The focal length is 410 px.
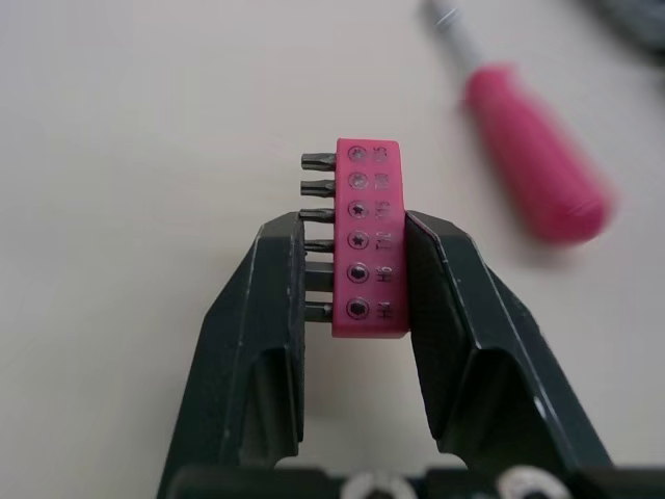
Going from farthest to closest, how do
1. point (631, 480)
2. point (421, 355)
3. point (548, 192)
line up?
point (548, 192)
point (421, 355)
point (631, 480)

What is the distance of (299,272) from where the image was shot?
75 mm

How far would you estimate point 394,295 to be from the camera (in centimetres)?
8.4

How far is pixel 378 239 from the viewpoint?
0.089 metres

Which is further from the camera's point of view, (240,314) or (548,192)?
(548,192)

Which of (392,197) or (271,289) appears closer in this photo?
(271,289)

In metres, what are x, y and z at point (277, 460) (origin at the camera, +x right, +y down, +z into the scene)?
(-0.009, 0.035, 0.067)

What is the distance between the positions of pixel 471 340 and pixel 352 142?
0.059 m

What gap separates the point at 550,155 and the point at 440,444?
0.361 feet

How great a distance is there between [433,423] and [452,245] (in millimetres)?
31

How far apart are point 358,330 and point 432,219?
1.09 inches

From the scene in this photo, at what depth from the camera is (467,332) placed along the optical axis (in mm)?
59

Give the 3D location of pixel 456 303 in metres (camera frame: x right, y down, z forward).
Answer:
(0.019, 0.008, 0.062)

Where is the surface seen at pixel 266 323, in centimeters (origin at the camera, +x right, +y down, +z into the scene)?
(-1.0, 1.1, 6.1)

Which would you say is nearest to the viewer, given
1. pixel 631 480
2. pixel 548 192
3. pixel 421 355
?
pixel 631 480

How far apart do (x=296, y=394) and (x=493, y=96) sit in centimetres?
15.0

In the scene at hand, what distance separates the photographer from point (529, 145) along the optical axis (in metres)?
0.144

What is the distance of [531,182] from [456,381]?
9.9cm

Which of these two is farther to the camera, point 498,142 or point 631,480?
point 498,142

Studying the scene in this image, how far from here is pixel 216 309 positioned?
0.064 meters

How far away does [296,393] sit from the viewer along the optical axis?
6.3 centimetres

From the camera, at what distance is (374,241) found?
89mm

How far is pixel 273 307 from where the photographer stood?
0.207 feet
